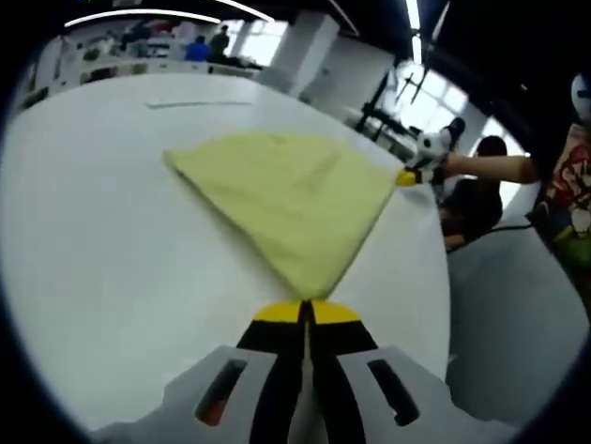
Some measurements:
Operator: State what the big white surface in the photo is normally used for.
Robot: It is a table, used for putting things on and working at.
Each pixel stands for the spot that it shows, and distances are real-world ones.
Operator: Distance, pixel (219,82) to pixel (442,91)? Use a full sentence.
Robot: Taking depth into account, pixel (219,82) and pixel (442,91) are 4620 mm apart.
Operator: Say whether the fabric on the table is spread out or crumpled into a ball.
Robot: It is spread out mostly flat.
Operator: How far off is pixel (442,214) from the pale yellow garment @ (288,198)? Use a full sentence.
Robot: As the crow flies, the pale yellow garment @ (288,198) to pixel (442,214) is 1061 mm.
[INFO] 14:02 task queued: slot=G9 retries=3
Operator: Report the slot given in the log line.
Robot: G9
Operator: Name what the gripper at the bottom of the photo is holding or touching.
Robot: a corner of the yellow cloth
